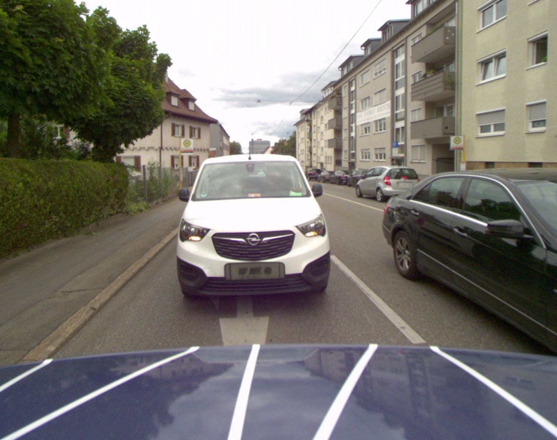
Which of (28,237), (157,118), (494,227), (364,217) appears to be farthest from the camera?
(364,217)

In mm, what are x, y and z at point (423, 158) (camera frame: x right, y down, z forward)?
(10563, -4625, 26044)

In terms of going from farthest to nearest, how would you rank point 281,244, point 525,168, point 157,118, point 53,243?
point 525,168
point 157,118
point 53,243
point 281,244

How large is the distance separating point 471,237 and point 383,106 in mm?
32003

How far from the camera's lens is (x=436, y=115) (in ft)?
81.7

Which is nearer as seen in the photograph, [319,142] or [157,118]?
[157,118]

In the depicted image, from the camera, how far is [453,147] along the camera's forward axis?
20269 mm

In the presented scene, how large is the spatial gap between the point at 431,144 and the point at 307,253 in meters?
23.8

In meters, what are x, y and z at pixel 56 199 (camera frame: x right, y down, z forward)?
(-4.26, -0.40, 6.34)

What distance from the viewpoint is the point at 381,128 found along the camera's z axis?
33764 mm

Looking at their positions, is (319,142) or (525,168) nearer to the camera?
(525,168)

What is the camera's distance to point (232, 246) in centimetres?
355

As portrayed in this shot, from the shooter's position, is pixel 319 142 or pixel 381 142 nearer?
pixel 381 142

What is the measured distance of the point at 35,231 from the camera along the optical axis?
5863 millimetres

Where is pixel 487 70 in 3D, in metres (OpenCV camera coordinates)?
(11.56, -8.38, 19.14)

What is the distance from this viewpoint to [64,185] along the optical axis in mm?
6607

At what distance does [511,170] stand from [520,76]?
4501 millimetres

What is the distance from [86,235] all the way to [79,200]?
1.20 metres

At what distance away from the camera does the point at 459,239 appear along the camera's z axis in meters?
3.29

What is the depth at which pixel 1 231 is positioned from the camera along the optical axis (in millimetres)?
4958

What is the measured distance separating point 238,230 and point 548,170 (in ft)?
55.8

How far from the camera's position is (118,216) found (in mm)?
10140

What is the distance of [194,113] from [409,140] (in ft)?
64.1
